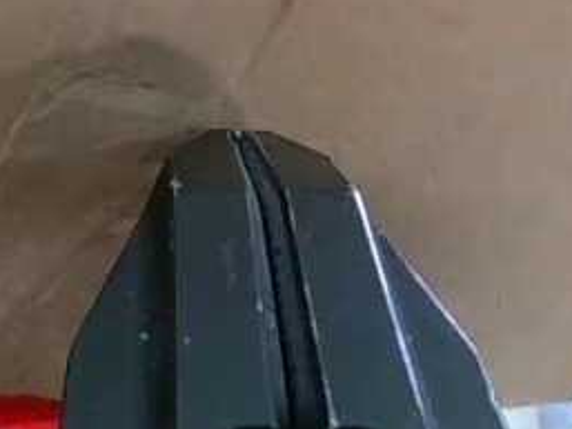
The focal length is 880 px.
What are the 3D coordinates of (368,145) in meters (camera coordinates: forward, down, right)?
(0.105, -0.008, 0.009)

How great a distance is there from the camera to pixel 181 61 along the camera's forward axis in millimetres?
93

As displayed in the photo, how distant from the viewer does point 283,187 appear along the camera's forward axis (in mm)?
77

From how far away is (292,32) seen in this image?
9.8 centimetres

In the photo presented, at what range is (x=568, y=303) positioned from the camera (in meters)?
0.12

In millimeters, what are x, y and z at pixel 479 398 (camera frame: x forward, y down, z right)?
(66, 13, 13)

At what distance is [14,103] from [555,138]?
0.212ft

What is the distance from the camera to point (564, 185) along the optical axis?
113 millimetres

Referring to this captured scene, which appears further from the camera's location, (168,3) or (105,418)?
(168,3)

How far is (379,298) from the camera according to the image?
0.07 metres

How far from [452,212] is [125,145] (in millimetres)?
41

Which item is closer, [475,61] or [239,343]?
[239,343]

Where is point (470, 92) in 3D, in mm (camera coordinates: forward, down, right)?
(106, -15, 21)

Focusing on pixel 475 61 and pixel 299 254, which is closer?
pixel 299 254

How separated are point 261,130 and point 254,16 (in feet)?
0.04

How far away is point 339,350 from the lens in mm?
64

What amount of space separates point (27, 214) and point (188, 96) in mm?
21

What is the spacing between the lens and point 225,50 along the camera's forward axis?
95 millimetres

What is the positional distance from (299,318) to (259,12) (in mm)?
41

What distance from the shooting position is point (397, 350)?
0.07m
